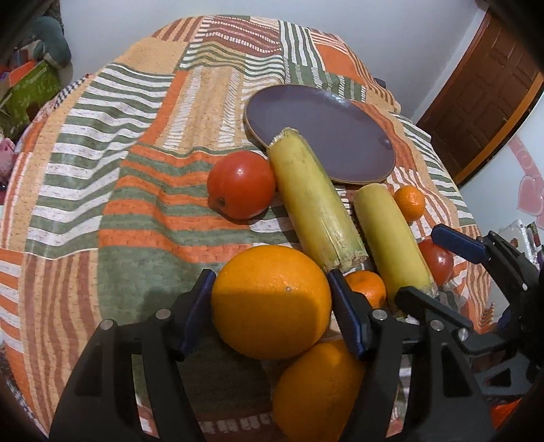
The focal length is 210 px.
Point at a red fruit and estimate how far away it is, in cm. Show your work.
Pixel: (240, 181)
Edge pixels: (226, 215), (256, 153)
Span in the image = √((256 − 226)² + (215 − 153)²) = 69 px
Actual span ≈ 4.8 cm
Distance = focal length × actual span ÷ span in the image = 210 × 4.8 ÷ 69 = 14.6 cm
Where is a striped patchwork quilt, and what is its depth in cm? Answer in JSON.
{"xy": [108, 229], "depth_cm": 10.7}
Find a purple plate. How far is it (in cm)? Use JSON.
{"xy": [354, 149], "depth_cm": 22.5}
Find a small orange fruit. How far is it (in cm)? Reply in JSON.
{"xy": [408, 197], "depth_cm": 17.0}
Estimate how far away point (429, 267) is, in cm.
12.9
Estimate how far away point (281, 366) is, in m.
0.102
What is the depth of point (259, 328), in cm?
8.4
